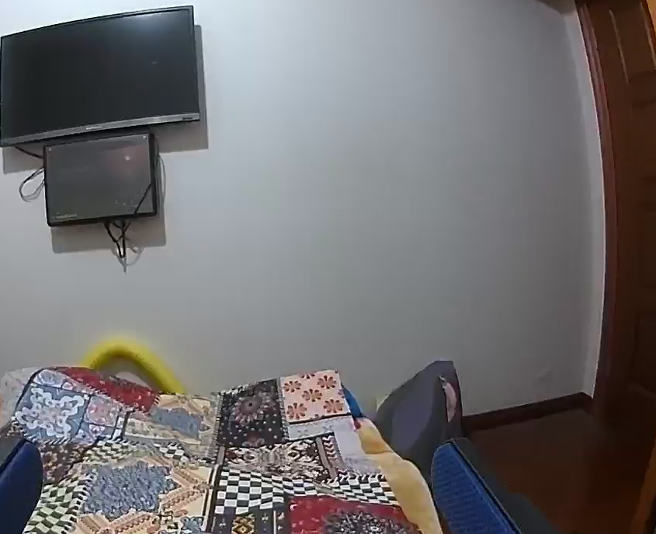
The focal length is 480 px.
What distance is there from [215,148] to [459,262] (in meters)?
1.013

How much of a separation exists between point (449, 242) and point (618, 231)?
820mm

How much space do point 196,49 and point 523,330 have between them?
1.706 metres

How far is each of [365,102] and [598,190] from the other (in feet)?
3.793

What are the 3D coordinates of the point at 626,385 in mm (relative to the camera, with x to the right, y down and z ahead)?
(1342, 467, 1773)

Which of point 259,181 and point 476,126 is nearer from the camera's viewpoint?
point 259,181

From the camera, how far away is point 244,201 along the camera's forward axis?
5.389 ft

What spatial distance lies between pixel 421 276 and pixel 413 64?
0.819 meters

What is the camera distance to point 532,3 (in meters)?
1.868

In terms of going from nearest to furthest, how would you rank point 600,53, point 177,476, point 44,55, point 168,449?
point 177,476, point 168,449, point 44,55, point 600,53

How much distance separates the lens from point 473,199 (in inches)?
72.78

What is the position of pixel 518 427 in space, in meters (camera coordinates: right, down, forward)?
(0.887, 0.682, 1.959)

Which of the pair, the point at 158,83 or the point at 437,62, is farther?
the point at 437,62

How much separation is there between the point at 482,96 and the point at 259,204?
1.027 metres

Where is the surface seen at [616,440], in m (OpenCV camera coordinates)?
(1.328, 0.705, 1.757)

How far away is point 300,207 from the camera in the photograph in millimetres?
1689

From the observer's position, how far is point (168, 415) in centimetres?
93.0

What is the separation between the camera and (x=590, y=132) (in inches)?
76.44

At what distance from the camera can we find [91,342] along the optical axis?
1.554 meters

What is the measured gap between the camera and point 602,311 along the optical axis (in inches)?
77.80

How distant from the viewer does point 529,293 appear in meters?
1.955

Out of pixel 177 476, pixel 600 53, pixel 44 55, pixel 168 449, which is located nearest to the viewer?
pixel 177 476

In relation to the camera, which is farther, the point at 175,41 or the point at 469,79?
the point at 469,79
